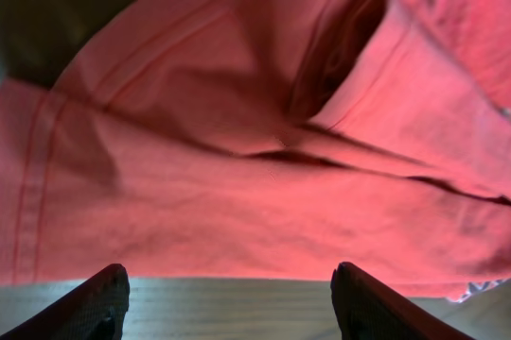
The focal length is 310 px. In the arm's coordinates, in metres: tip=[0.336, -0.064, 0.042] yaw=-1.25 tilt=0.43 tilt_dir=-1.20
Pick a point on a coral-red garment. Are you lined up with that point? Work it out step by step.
Coral-red garment: at (139, 178)
Going straight down, the gripper lands at: (188, 211)
Offset right in the image ≈ -0.018 m
Offset up in the image ≈ 0.019 m
Image right, in the arm's axes = (cos(yaw), sin(yaw)) = (cos(-1.25), sin(-1.25)) = (0.315, -0.949)
Image up, in the arm's axes = (-sin(yaw), cos(yaw)) = (0.949, 0.315)
Move = offset right · image right + offset up · image up = -0.018 · (0.315, -0.949) + 0.019 · (0.949, 0.315) = (0.012, 0.023) m
Target = tip + move = (0.336, -0.064) + (0.012, 0.023) = (0.348, -0.041) m
Distance to move = √(0.012² + 0.023²) = 0.026 m
Lined up (within 0.02 m)? 0.026 ≥ 0.02, so no
